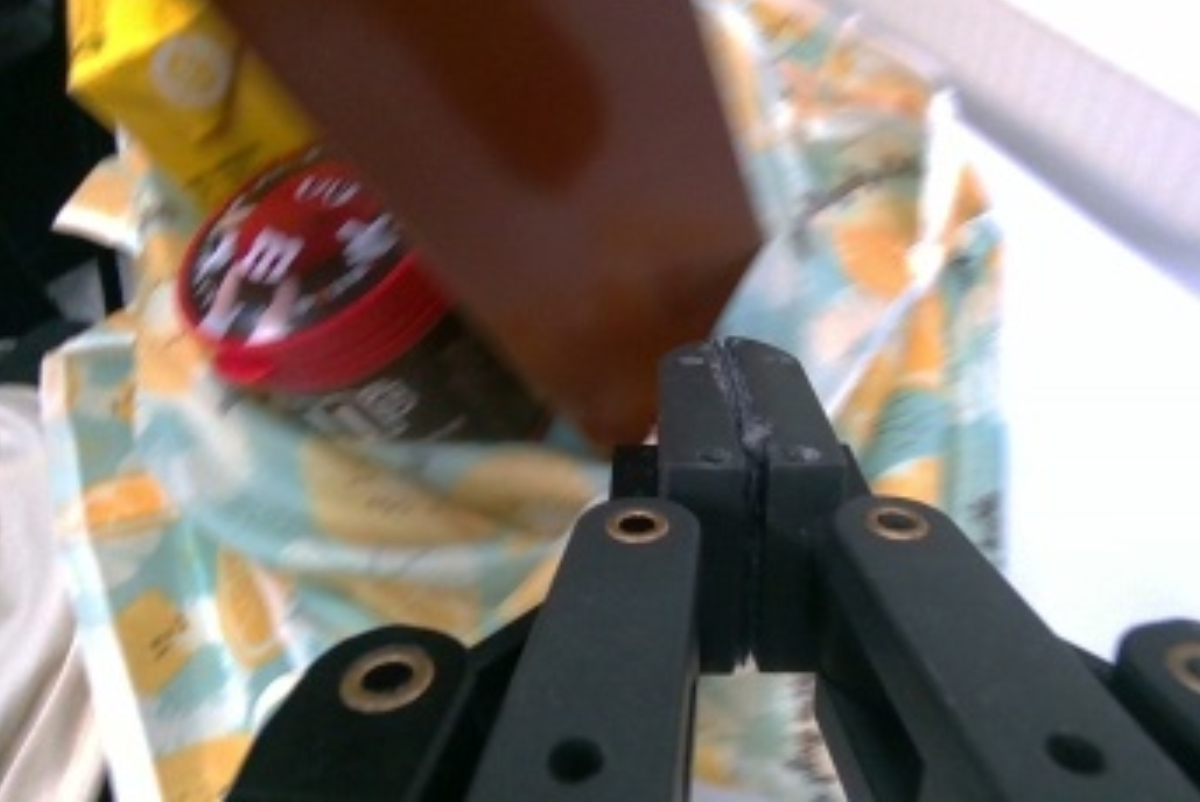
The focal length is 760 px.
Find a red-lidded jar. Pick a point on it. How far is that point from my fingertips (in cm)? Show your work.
Where the fingertips would meet: at (736, 439), depth ~ 11.2 cm
Red-lidded jar: at (320, 313), depth ~ 15.0 cm
Ahead = object depth - fingertip depth = 15.0 - 11.2 = 3.8 cm
Right of the fingertips ~ -7.9 cm
Down from the fingertips ~ -2.2 cm
Straight-line distance = sqrt(ahead**2 + right**2 + down**2) = sqrt(3.8**2 + (-7.9)**2 + (-2.2)**2) = 9.0 cm
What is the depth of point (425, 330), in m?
0.160
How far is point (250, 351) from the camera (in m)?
0.151
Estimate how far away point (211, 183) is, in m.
0.184
